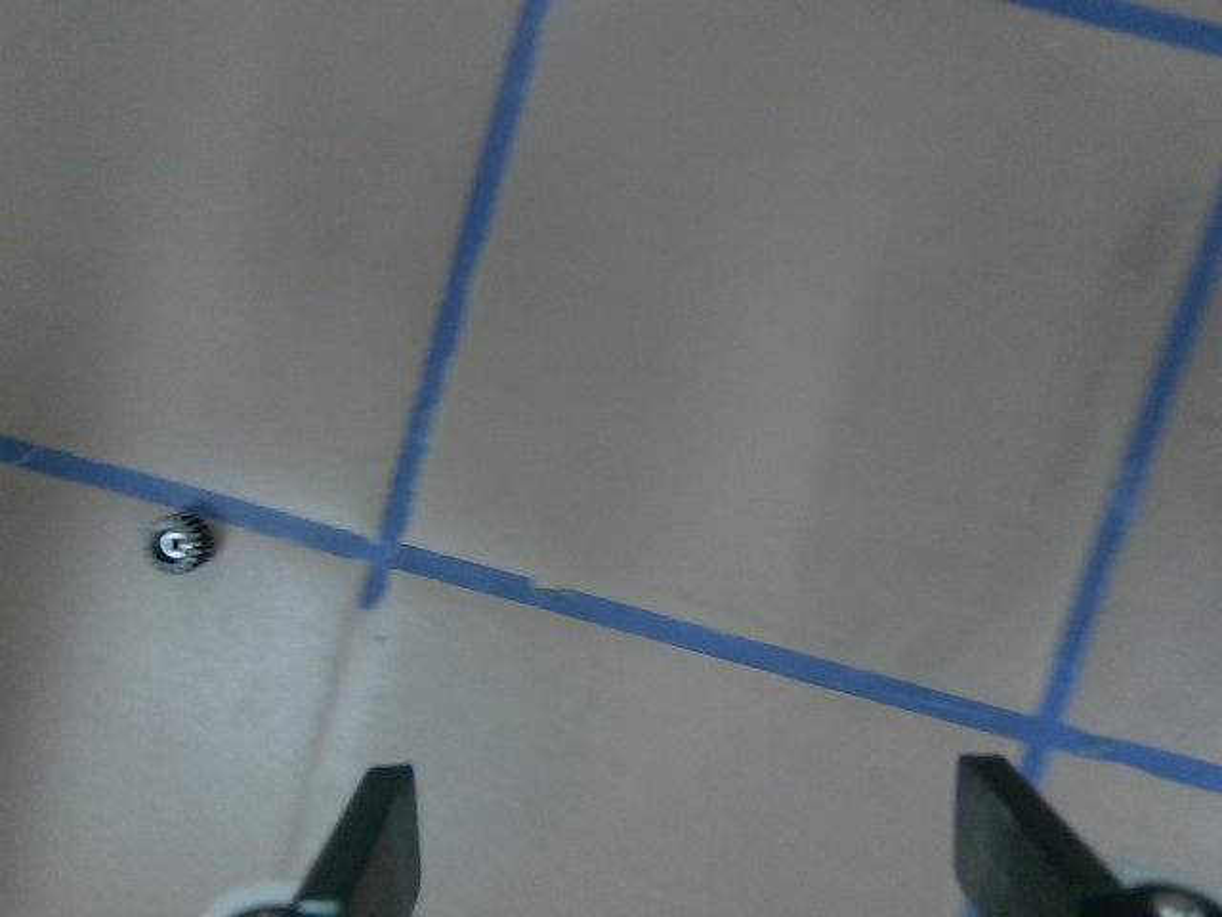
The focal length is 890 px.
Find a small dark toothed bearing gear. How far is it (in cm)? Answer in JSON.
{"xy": [180, 539], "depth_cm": 32.4}
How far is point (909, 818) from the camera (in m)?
0.321
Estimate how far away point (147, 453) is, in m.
0.323
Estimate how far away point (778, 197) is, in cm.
30.2
